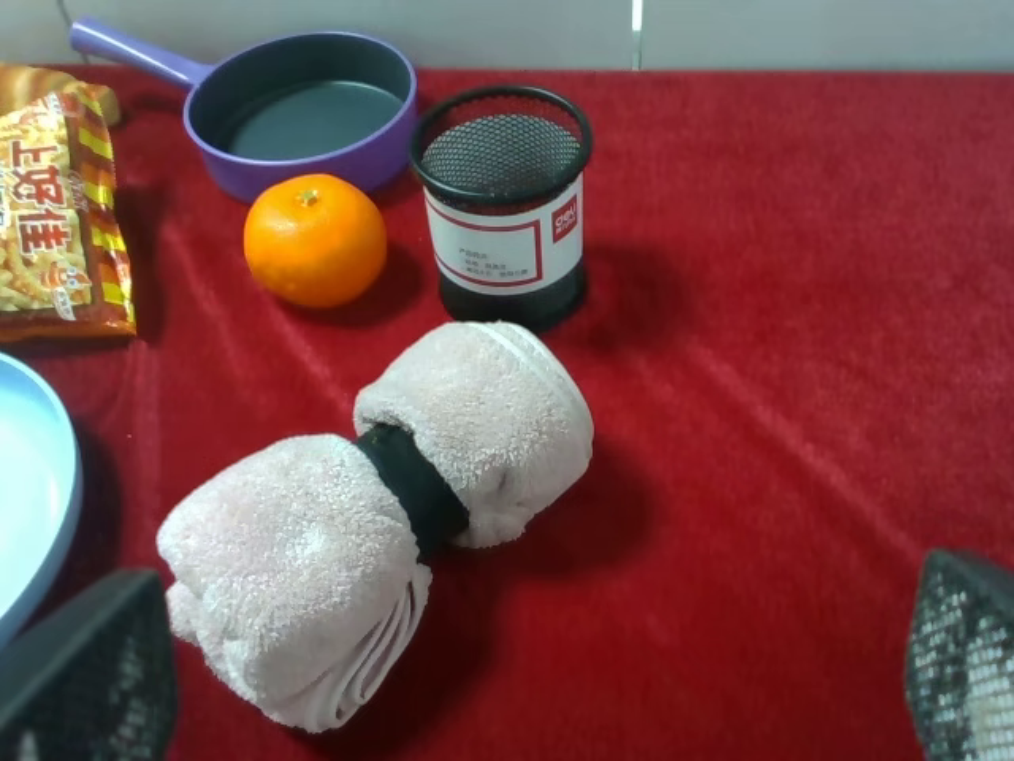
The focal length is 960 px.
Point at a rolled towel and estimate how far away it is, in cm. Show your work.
Pixel: (381, 523)
Edges: (210, 667), (533, 335)
Apparent size = sqrt((533 - 210)**2 + (667 - 335)**2) = 463 px
True size ~ 17.8 cm
Distance = focal length * true size / apparent size = 960 * 17.8 / 463 = 36.9 cm
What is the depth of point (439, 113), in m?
0.480
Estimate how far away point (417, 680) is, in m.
0.387
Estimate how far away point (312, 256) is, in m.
0.492
